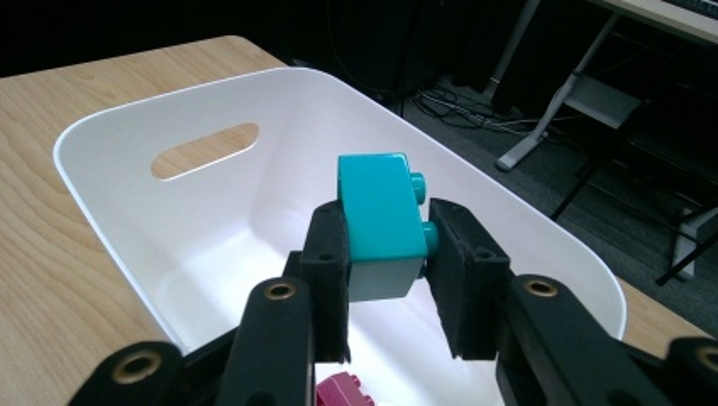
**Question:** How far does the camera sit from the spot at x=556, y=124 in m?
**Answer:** Roughly 1.97 m.

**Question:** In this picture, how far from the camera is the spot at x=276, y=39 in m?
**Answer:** 1.42 m, roughly.

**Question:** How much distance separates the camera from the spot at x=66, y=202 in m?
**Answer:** Somewhere near 0.32 m.

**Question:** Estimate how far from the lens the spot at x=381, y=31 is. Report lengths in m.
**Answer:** About 1.47 m.

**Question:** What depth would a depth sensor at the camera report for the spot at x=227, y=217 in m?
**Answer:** Estimated at 0.31 m.

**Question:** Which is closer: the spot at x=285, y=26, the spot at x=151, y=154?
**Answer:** The spot at x=151, y=154 is closer to the camera.

